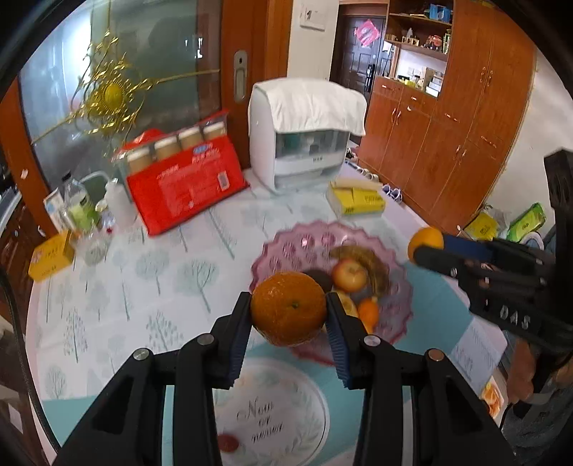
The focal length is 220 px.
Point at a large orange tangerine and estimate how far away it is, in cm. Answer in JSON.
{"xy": [289, 303], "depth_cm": 9.7}
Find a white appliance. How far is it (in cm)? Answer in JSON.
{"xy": [303, 122], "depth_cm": 42.6}
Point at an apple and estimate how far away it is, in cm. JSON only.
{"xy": [349, 275], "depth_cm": 36.2}
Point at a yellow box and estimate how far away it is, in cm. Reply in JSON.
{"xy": [347, 201], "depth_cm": 51.5}
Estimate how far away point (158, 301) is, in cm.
35.9
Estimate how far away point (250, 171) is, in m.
0.667
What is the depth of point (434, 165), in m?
1.449
